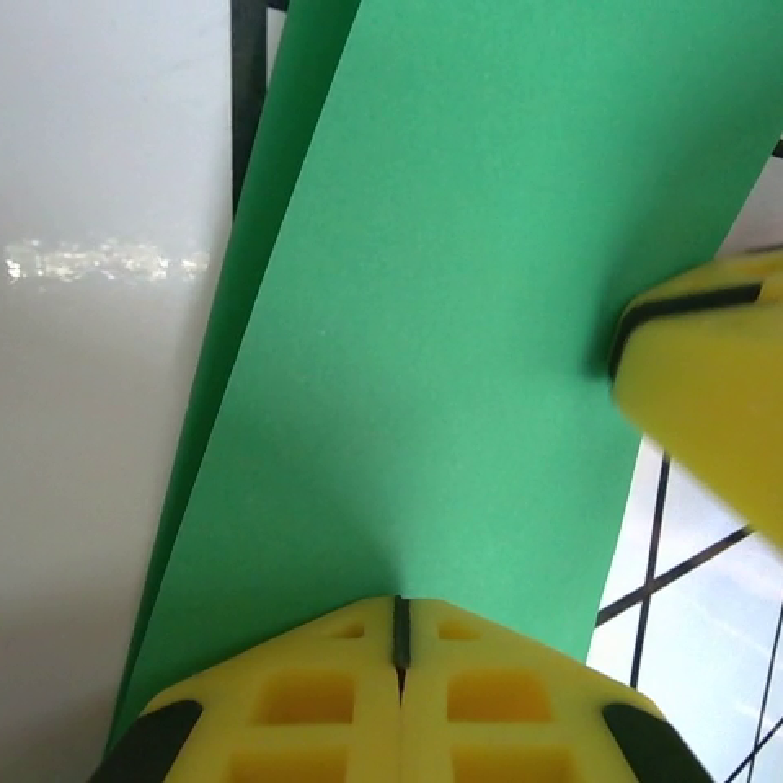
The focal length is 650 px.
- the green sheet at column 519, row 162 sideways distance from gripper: right 0.6 in
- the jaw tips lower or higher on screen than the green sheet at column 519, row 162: lower
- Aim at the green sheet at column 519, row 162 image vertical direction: up
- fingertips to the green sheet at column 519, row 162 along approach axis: 1.0 in
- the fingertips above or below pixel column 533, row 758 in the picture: above
